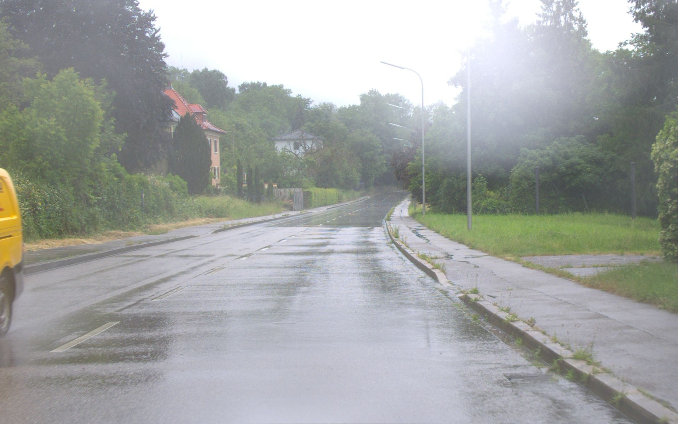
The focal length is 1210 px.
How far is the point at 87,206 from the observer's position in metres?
42.3

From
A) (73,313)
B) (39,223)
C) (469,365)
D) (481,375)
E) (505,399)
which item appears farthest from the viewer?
(73,313)

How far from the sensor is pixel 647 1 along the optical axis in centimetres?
6091

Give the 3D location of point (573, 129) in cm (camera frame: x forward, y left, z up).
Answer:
(7442, -1457, 478)

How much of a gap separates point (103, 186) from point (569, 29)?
1496 inches

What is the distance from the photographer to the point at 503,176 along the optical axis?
73414 mm

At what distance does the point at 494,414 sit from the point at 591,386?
3.96 feet

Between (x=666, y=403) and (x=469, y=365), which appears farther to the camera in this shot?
(x=469, y=365)

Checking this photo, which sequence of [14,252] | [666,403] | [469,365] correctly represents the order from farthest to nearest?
1. [14,252]
2. [469,365]
3. [666,403]

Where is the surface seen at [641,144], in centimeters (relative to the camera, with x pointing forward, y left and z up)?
(6741, -1699, 350)

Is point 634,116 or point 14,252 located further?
point 634,116

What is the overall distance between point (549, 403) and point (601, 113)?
63.1 m

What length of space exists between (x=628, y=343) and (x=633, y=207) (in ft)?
179

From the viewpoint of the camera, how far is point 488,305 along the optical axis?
1624 centimetres

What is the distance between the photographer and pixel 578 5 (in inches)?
2906

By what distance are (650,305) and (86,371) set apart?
7.30 m

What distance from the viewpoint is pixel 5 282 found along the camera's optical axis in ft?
42.1

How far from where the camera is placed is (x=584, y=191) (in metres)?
64.2

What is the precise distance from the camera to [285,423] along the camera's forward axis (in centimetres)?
836

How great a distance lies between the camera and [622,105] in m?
69.6

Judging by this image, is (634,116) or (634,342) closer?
(634,342)

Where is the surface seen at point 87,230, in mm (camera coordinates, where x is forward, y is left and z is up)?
(41892, 8619, -769)

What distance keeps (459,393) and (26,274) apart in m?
6.07
